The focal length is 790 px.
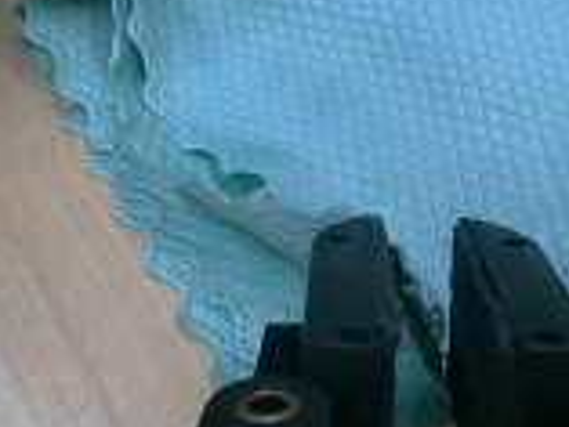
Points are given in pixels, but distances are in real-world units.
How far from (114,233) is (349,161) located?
45 millimetres

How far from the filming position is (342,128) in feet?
0.461

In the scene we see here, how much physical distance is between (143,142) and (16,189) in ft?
0.085

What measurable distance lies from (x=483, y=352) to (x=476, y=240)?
0.015 meters

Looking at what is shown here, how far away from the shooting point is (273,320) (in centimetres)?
11.9

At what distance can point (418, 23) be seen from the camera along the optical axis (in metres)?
0.157

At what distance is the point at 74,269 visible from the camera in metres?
0.143

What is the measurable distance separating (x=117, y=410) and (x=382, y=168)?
0.192ft

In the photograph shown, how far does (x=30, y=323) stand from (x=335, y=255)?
72 millimetres

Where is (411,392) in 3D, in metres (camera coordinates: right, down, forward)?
(0.017, 0.024, 0.101)

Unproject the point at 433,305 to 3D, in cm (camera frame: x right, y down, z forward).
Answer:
(2.0, 1.3, 10.6)

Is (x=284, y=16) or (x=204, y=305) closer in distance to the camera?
(x=204, y=305)

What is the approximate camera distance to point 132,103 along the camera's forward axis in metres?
0.160

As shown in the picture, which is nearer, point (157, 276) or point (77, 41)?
point (157, 276)

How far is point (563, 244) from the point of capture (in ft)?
0.392

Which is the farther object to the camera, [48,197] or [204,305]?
[48,197]

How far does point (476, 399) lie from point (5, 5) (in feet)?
0.499

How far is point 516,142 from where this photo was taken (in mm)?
136

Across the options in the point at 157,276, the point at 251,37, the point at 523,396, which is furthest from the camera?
the point at 251,37

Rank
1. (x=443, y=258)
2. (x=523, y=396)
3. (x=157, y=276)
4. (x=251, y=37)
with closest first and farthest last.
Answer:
(x=523, y=396), (x=443, y=258), (x=157, y=276), (x=251, y=37)

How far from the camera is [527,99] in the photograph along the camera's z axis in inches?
5.68

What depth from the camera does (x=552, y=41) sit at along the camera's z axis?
0.154 meters

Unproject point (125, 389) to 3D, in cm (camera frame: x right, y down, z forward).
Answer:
(-2.5, 2.8, 12.8)
